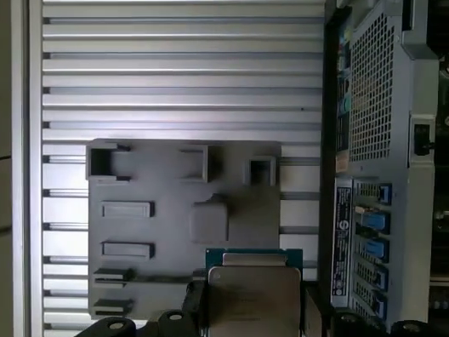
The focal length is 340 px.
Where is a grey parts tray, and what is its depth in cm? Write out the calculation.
Position in the image: (169, 199)
Edges: (89, 228), (278, 231)
Apparent size = sqrt((278 - 89)^2 + (231 - 228)^2) = 189 px
Real size: about 21.5 cm
Distance from the camera = focal length * real size / apparent size = 340 * 21.5 / 189 = 38.7 cm
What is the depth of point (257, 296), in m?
0.155
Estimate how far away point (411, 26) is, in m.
0.223
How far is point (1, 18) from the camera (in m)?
1.203
